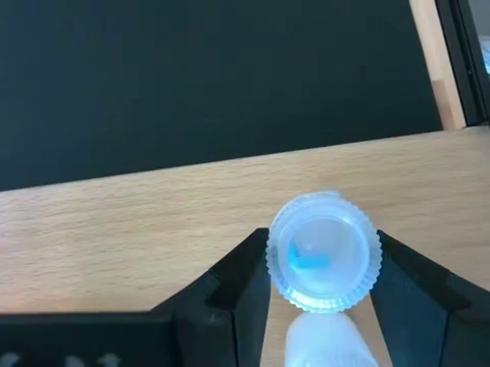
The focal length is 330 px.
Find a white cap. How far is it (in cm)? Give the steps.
Pixel: (323, 256)
Edges: (324, 192), (324, 312)
Size in pixels = 312 - 192 = 120 px
Real size ~ 3.3 cm
Distance from the camera = focal length * real size / size in pixels = 330 * 3.3 / 120 = 9.1 cm
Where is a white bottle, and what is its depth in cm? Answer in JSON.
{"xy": [316, 331], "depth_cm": 13.4}
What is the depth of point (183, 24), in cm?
20.2
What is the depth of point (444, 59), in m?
0.201
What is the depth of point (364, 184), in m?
0.151
